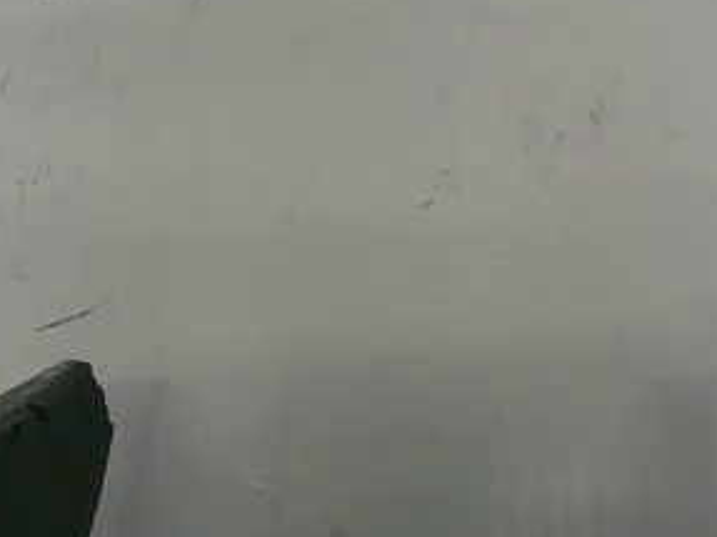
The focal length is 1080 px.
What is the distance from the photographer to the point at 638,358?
0.588 feet

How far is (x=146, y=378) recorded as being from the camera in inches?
7.22

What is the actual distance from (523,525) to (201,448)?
0.054m

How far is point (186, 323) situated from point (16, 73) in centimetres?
5.9

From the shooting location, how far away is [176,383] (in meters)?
0.183

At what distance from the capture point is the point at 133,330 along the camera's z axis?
18.6cm

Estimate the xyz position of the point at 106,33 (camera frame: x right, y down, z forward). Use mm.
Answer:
(-47, -44, 205)

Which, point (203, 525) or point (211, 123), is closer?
point (203, 525)

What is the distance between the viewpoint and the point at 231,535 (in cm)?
17.5

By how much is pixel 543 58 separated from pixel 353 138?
38mm

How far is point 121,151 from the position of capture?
197mm

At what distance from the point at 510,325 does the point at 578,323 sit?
11mm

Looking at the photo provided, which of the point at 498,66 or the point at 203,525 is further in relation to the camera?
the point at 498,66

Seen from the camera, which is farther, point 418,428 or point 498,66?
point 498,66

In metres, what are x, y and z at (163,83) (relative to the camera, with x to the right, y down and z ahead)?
(-0.035, -0.034, 0.201)

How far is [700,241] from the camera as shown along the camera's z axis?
18.5cm

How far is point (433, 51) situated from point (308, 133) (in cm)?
2.8

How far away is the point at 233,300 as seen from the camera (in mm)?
187

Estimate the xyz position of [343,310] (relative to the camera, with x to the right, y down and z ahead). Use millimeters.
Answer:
(-2, 7, 185)

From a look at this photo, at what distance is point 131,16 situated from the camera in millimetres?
206

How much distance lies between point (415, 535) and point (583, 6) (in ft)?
0.334
